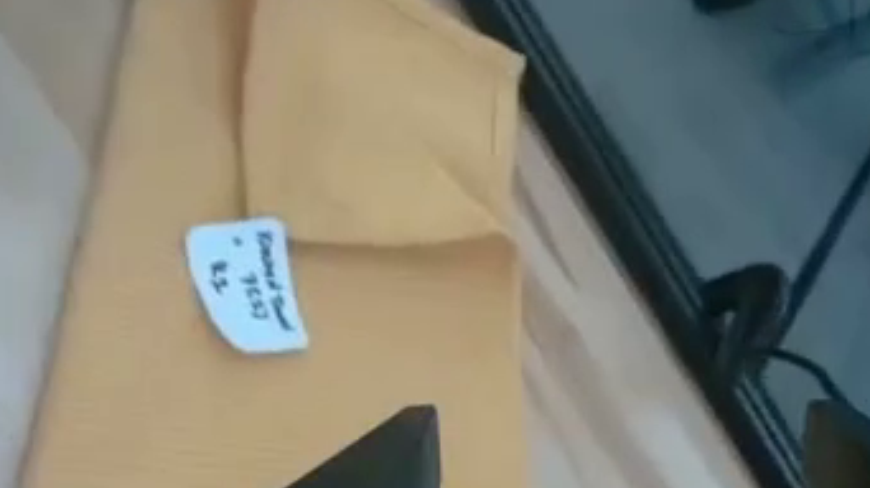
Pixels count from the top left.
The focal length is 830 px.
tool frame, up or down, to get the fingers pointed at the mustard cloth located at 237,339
down
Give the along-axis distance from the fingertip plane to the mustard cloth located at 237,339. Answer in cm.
about 15.9 cm
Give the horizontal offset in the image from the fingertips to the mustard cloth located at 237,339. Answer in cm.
11.5 cm to the left
